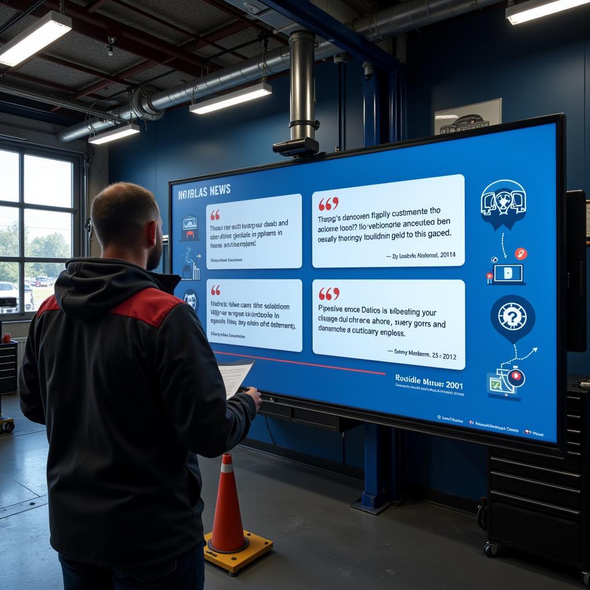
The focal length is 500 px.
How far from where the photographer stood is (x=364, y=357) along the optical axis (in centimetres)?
268

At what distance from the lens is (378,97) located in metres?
3.36

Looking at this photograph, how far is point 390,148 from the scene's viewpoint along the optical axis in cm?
258

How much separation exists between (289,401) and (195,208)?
4.86ft

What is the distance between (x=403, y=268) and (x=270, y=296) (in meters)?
0.88

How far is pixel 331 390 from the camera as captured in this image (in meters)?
2.81

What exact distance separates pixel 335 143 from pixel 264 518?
107 inches

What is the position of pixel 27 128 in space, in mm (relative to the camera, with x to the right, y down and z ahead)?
(-3226, -2015, 6059)

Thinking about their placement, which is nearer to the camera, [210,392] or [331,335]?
[210,392]

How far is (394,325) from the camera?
2.57m

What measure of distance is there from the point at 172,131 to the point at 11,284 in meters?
2.81

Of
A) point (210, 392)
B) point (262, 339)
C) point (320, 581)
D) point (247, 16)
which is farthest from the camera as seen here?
point (247, 16)

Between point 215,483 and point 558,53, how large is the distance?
11.6 ft

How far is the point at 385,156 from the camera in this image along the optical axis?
2598 mm

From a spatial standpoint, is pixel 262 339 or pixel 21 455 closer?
pixel 262 339

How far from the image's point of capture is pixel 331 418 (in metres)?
2.78

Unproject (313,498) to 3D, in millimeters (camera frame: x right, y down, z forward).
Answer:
(124, 1387, 3414)

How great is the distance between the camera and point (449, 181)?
2379 mm

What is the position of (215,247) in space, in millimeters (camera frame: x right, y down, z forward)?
(-529, -317, 3350)

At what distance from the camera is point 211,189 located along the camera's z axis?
3.37 m

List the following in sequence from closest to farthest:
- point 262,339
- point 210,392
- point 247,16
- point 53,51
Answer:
point 210,392
point 262,339
point 247,16
point 53,51

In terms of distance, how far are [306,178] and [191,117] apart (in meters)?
2.76

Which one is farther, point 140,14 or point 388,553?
point 140,14
